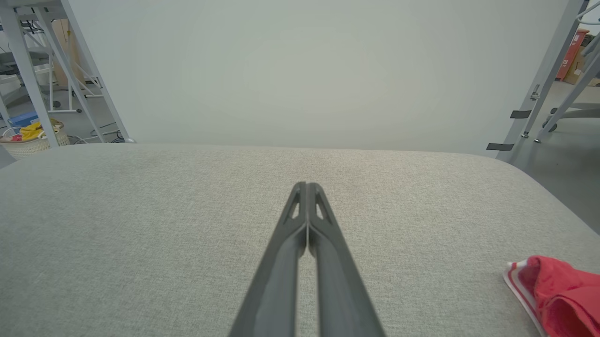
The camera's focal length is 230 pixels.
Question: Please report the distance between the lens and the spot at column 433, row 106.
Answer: 574 mm

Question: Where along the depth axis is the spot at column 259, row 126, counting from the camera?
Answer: 688 mm

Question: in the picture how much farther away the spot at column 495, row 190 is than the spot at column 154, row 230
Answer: 61 mm

